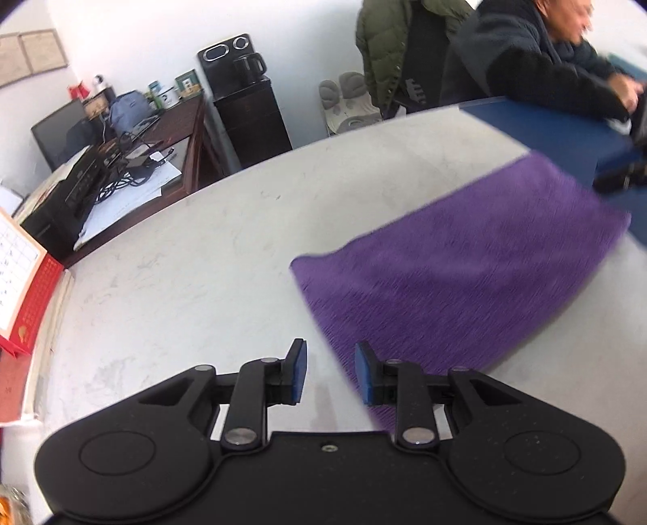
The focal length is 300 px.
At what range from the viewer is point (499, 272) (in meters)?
0.21

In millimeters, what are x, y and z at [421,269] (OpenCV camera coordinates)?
(74, -4, 234)

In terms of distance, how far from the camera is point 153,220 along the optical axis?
40.5 cm

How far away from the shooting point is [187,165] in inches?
23.28

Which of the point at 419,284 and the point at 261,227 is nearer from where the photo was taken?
the point at 419,284

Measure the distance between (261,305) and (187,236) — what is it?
172mm

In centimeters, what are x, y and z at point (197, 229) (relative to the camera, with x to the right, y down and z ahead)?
(-16.6, -5.7, 35.3)

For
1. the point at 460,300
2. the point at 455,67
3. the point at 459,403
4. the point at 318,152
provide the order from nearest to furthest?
the point at 459,403 → the point at 460,300 → the point at 318,152 → the point at 455,67

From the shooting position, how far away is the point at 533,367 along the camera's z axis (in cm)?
16.4

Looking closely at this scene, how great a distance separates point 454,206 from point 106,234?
1.963 feet

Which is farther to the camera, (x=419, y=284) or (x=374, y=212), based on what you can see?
(x=374, y=212)

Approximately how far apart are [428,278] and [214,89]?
5.450ft

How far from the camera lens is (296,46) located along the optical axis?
136.1 cm

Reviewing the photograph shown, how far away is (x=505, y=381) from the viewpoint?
6.50 inches

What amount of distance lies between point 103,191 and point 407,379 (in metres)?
0.86

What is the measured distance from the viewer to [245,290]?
10.61 inches

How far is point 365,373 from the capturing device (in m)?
0.10

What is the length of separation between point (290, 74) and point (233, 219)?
158.2 cm

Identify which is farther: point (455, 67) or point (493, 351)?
point (455, 67)

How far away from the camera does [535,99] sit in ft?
1.29

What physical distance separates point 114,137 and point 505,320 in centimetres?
174.3

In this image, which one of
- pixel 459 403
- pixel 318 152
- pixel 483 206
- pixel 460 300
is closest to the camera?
pixel 459 403

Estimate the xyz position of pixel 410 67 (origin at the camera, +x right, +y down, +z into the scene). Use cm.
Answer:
(33.4, -85.1, 99.0)
